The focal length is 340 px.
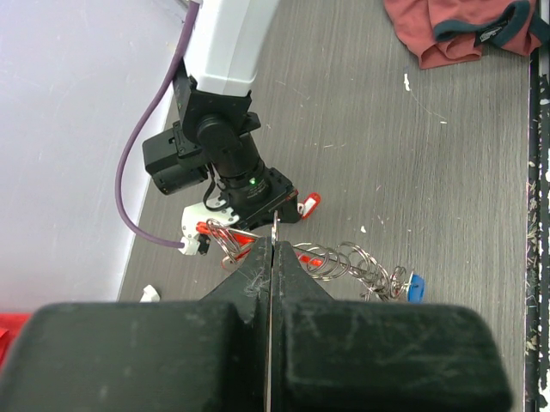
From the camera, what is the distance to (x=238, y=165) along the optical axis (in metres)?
0.363

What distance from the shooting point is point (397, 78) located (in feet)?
1.695

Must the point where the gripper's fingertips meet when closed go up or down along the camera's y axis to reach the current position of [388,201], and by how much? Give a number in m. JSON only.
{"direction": "up", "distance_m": 0.026}

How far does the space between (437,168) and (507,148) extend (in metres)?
0.081

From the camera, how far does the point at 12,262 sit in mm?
576

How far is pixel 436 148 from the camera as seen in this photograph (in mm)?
458

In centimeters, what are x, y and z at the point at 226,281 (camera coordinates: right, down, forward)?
(-1.4, 2.1, 9.5)

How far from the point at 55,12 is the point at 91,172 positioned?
30.0 centimetres

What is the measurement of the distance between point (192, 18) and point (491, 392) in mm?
307

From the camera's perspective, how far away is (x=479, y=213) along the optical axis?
409 mm

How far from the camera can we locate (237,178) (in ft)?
1.252

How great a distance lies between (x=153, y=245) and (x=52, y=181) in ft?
0.726

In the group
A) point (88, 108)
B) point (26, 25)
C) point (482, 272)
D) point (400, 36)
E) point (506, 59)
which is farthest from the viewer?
point (88, 108)

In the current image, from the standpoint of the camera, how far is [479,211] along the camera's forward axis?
0.409 m

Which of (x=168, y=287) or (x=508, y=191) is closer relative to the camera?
(x=508, y=191)

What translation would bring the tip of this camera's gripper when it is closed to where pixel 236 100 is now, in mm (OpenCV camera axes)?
(-32, -112, 149)

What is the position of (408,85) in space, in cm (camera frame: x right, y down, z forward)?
(20.1, -18.4, 50.3)

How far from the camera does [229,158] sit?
34.6 centimetres

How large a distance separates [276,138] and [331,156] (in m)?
0.120

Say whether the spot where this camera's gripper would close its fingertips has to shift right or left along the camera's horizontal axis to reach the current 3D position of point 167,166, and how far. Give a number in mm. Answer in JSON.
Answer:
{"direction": "left", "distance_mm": 116}

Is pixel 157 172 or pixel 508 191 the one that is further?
pixel 508 191

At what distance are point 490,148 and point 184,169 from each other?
377 mm

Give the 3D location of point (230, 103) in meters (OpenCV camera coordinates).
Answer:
(-0.040, -0.093, 0.299)

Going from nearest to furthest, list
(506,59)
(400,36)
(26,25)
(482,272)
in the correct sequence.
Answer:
(482,272) → (506,59) → (400,36) → (26,25)

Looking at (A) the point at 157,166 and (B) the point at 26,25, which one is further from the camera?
(B) the point at 26,25

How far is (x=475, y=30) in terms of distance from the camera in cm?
45.5

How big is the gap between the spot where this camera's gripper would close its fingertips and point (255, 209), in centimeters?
27.4
